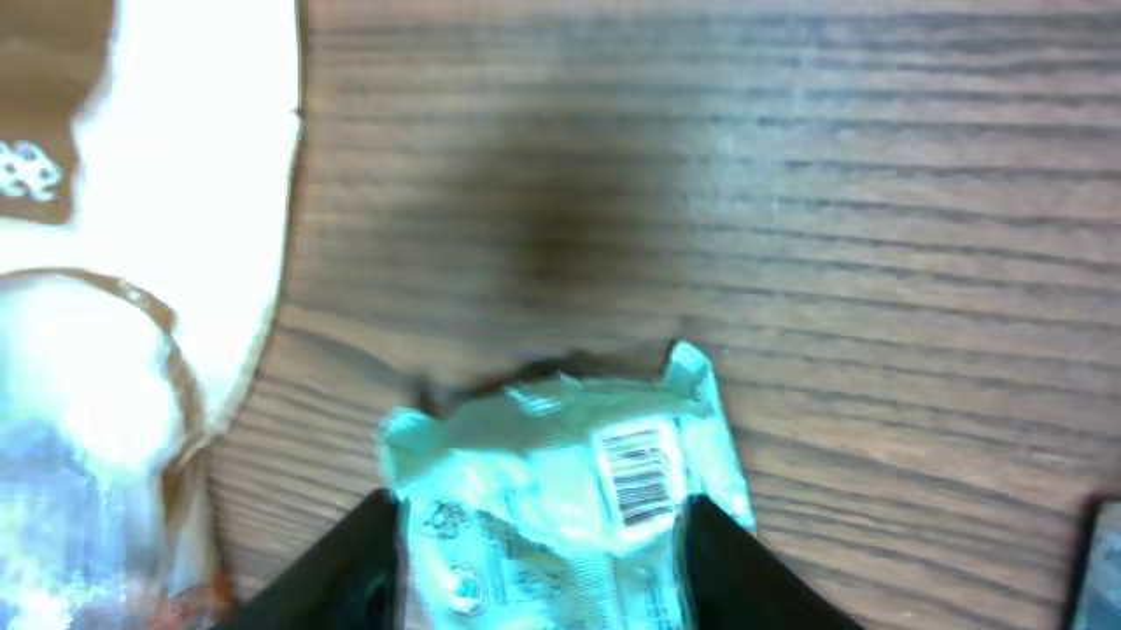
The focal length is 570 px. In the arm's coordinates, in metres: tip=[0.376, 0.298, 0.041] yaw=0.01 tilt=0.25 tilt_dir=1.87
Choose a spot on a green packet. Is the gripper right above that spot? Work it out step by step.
Green packet: pixel (547, 480)
Going straight down, the gripper lands at: (559, 488)
Gap right in the picture ~ -0.002 m
Gap up in the picture ~ 0.001 m
Picture right, in the arm's axes = (cos(yaw), sin(yaw)) = (cos(0.01), sin(0.01)) = (1.000, 0.010)
Picture up, in the arm's axes = (-sin(yaw), cos(yaw)) = (-0.010, 1.000)
Move = gap right * picture right + gap up * picture up = -0.002 * (1.000, 0.010) + 0.001 * (-0.010, 1.000) = (-0.002, 0.001) m
Target = tip + move = (0.376, 0.298) + (-0.002, 0.001) = (0.374, 0.299) m
Distance to move = sqrt((-0.002)**2 + 0.001**2) = 0.002 m
Lined up (within 0.02 m)? 0.002 < 0.02, so yes
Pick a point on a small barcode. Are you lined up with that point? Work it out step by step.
Small barcode: pixel (636, 455)
Going straight down, the gripper lands at: (559, 488)
Gap right in the picture ~ 0.015 m
Gap up in the picture ~ 0.005 m
Picture right, in the arm's axes = (cos(yaw), sin(yaw)) = (cos(0.01), sin(0.01)) = (1.000, 0.010)
Picture up, in the arm's axes = (-sin(yaw), cos(yaw)) = (-0.010, 1.000)
Move = gap right * picture right + gap up * picture up = 0.015 * (1.000, 0.010) + 0.005 * (-0.010, 1.000) = (0.015, 0.005) m
Target = tip + move = (0.376, 0.298) + (0.015, 0.005) = (0.391, 0.303) m
Distance to move = sqrt(0.015**2 + 0.005**2) = 0.016 m
Lined up (within 0.02 m)? 0.016 < 0.02, so yes
